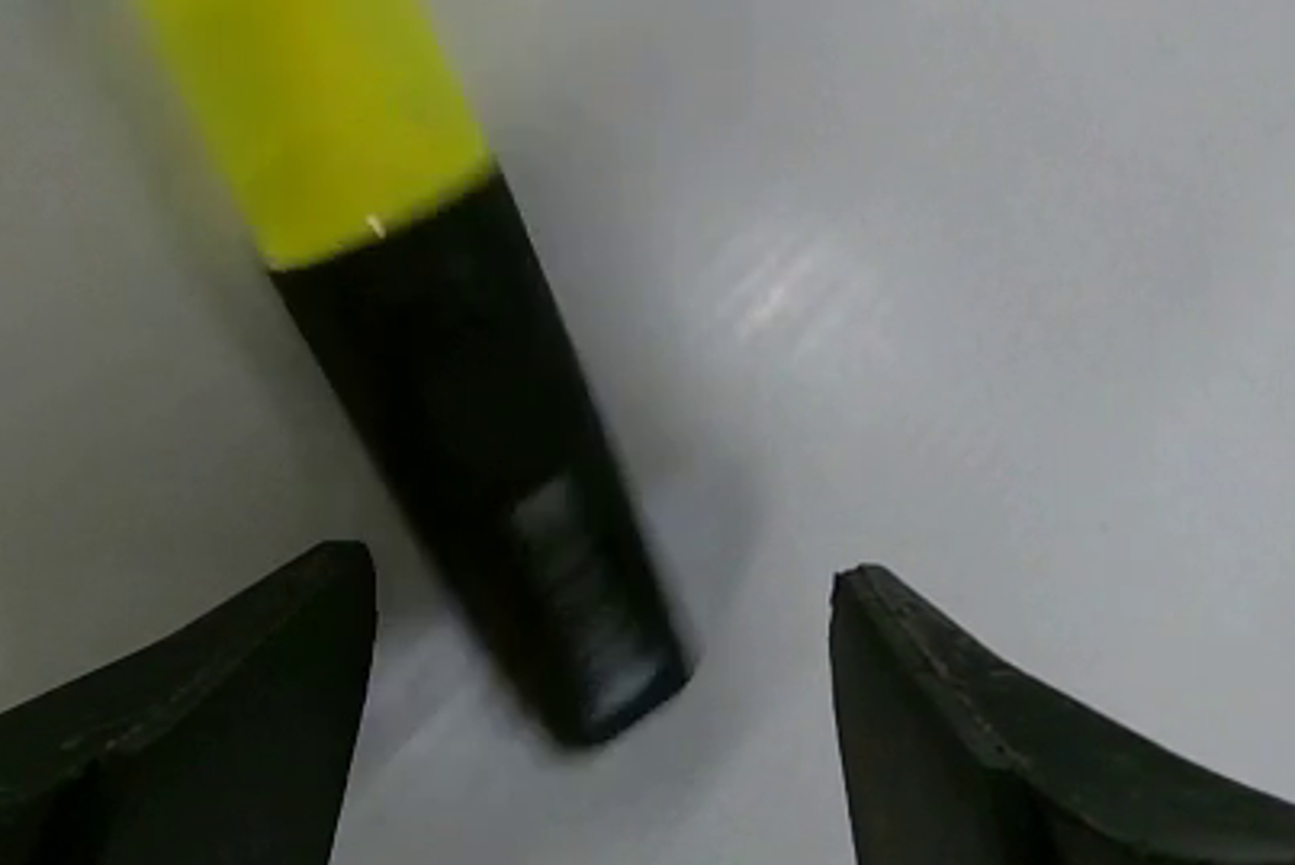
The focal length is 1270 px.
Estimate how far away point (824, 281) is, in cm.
17.3
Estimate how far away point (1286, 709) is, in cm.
24.7
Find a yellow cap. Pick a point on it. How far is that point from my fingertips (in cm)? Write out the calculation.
Where the fingertips would meet: pixel (591, 584), depth ≈ 14.9 cm
Yellow cap: pixel (290, 27), depth ≈ 12.2 cm
Ahead = object depth - fingertip depth = 12.2 - 14.9 = -2.7 cm
Right of the fingertips ≈ -2.8 cm
Down from the fingertips ≈ -5.7 cm
Total distance = sqrt(ahead^2 + right^2 + down^2) = sqrt((-2.7)^2 + (-2.8)^2 + (-5.7)^2) = 6.9 cm
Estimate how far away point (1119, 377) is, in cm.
20.4
